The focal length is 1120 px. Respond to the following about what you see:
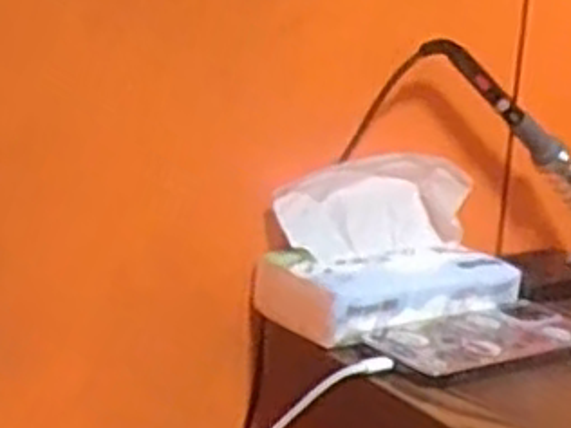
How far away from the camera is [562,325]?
689mm

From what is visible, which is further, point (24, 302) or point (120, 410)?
point (120, 410)

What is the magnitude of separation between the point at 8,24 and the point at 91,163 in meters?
0.090

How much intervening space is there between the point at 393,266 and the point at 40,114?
226 mm

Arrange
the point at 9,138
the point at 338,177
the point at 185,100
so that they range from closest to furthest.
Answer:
the point at 9,138 → the point at 185,100 → the point at 338,177

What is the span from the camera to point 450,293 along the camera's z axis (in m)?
0.682

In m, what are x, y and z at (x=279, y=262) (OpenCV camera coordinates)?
(-0.004, 0.029, 0.661)

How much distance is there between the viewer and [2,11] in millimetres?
545

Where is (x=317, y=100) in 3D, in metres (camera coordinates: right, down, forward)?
(0.019, -0.069, 0.677)

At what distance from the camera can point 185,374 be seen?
0.685m

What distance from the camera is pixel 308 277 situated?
2.153 ft

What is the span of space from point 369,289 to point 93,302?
0.157 m

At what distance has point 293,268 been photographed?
65.8 cm

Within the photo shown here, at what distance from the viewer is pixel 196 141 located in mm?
639

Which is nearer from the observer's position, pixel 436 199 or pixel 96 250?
pixel 96 250

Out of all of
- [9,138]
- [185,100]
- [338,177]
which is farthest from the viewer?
[338,177]

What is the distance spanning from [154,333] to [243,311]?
0.198ft

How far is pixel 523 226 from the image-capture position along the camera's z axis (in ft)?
2.665

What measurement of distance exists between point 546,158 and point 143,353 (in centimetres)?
30.1

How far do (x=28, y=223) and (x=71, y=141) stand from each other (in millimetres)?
48

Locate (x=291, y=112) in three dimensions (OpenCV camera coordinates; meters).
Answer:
(0.004, -0.060, 0.669)

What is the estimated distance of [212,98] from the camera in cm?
63.8

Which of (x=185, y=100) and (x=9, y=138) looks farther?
(x=185, y=100)
